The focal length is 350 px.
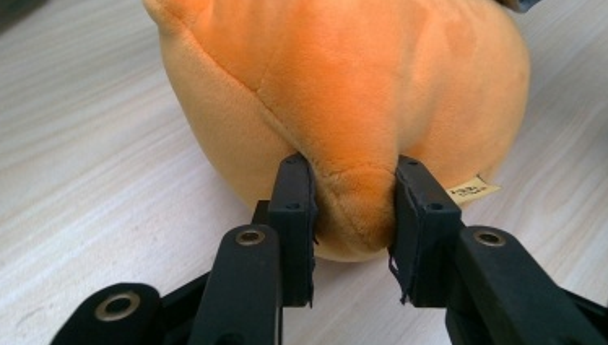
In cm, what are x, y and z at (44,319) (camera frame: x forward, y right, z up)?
(13.8, -9.8, -5.6)

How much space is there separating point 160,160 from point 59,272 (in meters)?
0.06

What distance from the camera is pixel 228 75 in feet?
0.32

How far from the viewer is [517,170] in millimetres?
190

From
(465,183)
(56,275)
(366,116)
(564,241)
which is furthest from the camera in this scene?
(564,241)

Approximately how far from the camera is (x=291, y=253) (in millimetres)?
75

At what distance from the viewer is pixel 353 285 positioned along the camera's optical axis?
152 millimetres

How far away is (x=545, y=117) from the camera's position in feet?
0.70

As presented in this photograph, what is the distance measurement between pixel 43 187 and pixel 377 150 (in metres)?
0.16

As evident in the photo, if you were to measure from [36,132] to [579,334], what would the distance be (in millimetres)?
222

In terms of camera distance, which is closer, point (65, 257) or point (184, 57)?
point (184, 57)

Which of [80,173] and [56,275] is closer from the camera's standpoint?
[56,275]

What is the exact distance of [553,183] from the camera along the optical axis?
187mm

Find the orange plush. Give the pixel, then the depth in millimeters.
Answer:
[348,85], 90 millimeters

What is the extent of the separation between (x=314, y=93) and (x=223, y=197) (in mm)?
95

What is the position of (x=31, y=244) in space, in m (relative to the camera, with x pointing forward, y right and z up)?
(0.152, -0.113, -0.030)

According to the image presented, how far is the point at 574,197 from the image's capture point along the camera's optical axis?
18.3 cm

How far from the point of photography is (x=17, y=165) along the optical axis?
170 millimetres
